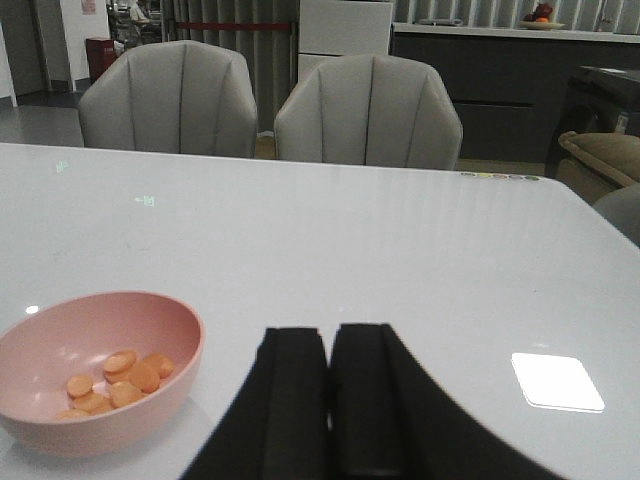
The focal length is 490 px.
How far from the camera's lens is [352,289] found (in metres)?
0.513

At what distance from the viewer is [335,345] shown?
109mm

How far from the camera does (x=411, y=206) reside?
29.11 inches

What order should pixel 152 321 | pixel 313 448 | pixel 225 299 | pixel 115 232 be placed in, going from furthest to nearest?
pixel 115 232 > pixel 225 299 > pixel 152 321 > pixel 313 448

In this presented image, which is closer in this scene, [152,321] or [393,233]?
[152,321]

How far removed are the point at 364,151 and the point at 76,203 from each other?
32.49 inches

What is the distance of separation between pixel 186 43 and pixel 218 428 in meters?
1.477

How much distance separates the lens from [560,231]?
0.677m

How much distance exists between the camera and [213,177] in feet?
2.698

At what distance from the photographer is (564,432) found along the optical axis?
0.348m

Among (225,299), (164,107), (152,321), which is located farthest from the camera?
(164,107)

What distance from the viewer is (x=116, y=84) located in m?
1.332

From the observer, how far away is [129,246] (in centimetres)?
58.2

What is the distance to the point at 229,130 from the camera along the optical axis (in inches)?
52.12

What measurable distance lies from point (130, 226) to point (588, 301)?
0.538m

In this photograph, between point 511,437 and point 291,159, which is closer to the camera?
point 511,437

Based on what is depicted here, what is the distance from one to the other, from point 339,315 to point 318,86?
95.2 centimetres

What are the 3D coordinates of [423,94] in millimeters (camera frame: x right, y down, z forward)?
(273, -344, 1268)

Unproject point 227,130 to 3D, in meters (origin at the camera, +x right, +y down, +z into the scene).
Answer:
(-0.241, -0.264, 1.330)

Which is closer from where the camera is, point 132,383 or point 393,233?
point 132,383

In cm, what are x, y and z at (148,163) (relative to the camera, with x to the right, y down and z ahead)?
(-29.9, -11.5, 87.8)

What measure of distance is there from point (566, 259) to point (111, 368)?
1.682 ft

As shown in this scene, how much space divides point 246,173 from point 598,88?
1.574 m
